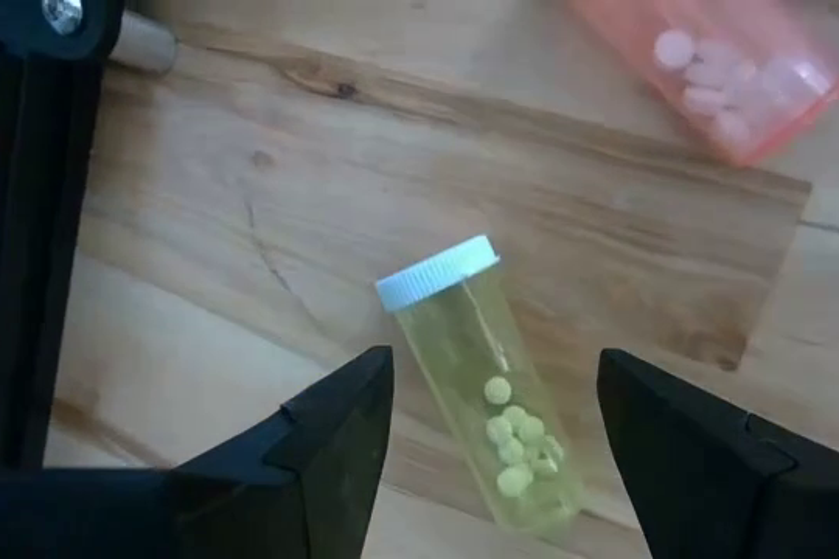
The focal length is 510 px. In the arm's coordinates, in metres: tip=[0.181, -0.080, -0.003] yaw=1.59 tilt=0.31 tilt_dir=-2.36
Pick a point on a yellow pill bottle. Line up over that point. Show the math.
Yellow pill bottle: pixel (443, 295)
Going straight down, the gripper lands at: (510, 358)
Offset right in the image ≈ -0.016 m
Offset up in the image ≈ 0.014 m
Image right, in the arm's axes = (cos(yaw), sin(yaw)) = (cos(1.59), sin(1.59)) = (-0.019, 1.000)
Image up, in the arm's axes = (-sin(yaw), cos(yaw)) = (-1.000, -0.019)
Move = offset right × image right + offset up × image up = -0.016 × (-0.019, 1.000) + 0.014 × (-1.000, -0.019) = (-0.014, -0.016) m
Goal = tip + move = (0.181, -0.080) + (-0.014, -0.016) = (0.167, -0.096) m
Length of the move = √((-0.014)² + (-0.016)²) = 0.021 m
Already lined up (within 0.02 m)? 0.021 ≥ 0.02, so no
